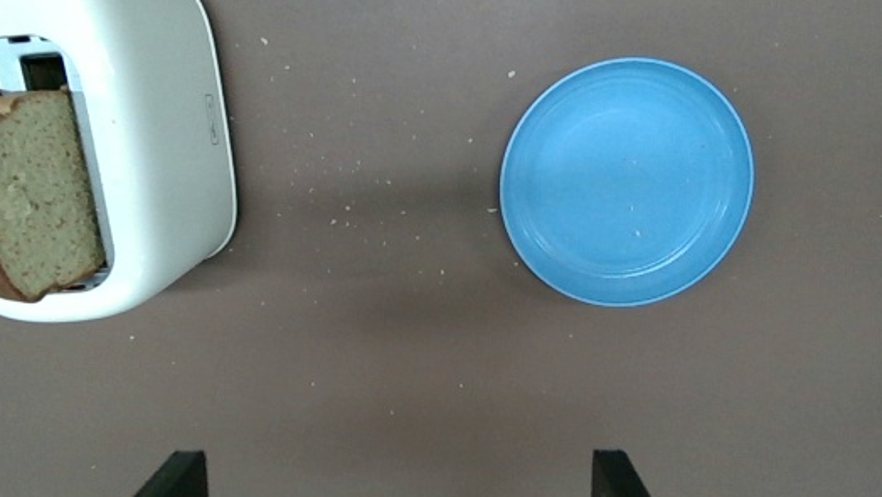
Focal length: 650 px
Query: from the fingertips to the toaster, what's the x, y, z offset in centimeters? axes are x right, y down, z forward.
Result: (-22.7, -17.3, 19.1)
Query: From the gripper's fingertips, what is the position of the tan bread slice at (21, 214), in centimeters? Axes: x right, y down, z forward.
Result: (-21.0, -6.4, 17.3)
